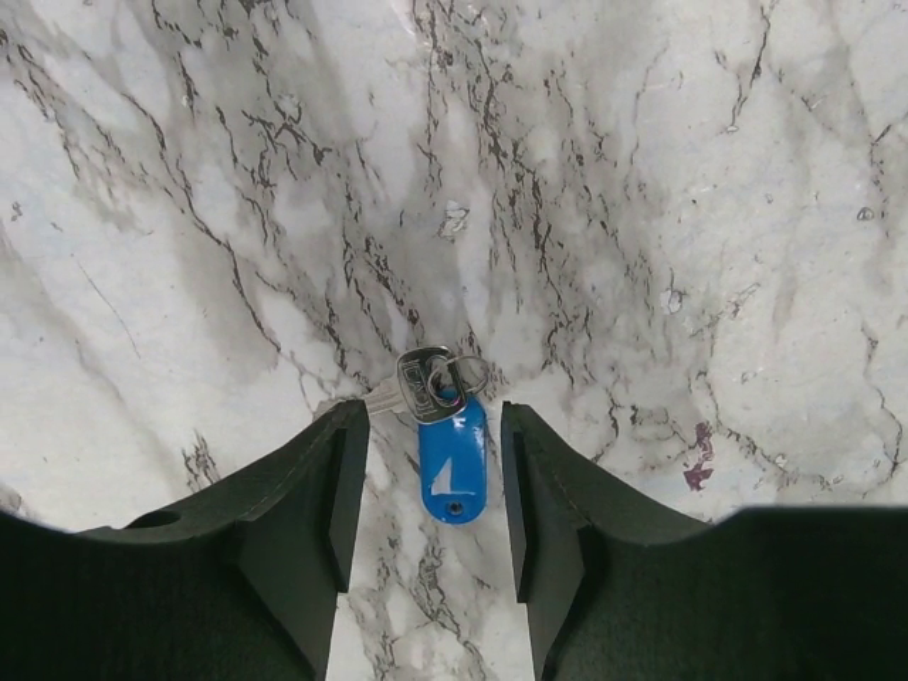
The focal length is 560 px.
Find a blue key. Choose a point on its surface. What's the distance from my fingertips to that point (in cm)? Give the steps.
Where the fingertips would meet: at (433, 418), depth: about 14.9 cm
Blue key: at (451, 446), depth: about 18.0 cm
Ahead = object depth - fingertip depth = 18.0 - 14.9 = 3.1 cm
Right of the fingertips: about 0.5 cm
Down from the fingertips: about 1.3 cm
Distance = sqrt(ahead^2 + right^2 + down^2) = sqrt(3.1^2 + 0.5^2 + 1.3^2) = 3.4 cm
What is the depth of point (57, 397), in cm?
19.3
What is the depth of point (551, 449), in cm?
10.7
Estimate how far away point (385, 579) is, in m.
0.208
